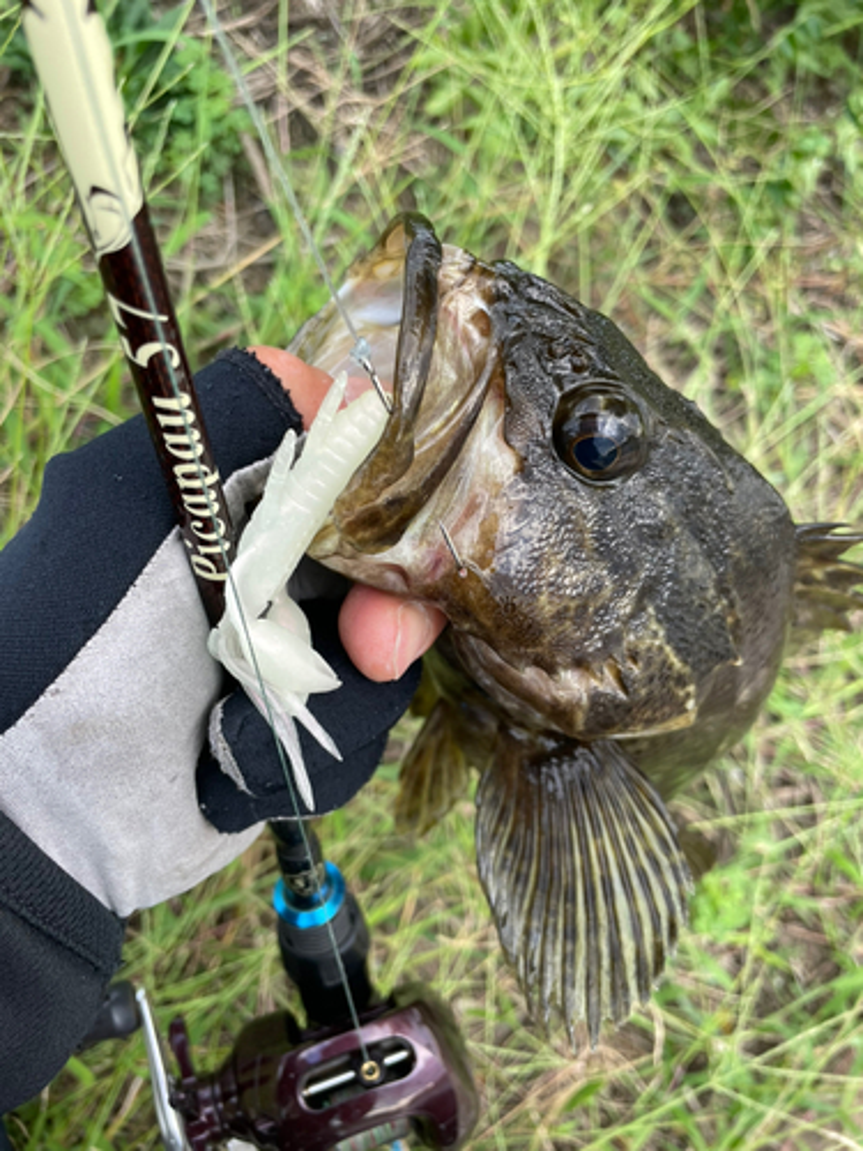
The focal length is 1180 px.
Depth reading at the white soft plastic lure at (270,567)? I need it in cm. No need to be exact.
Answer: 21
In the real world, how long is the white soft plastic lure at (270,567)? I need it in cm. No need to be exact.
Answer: 8
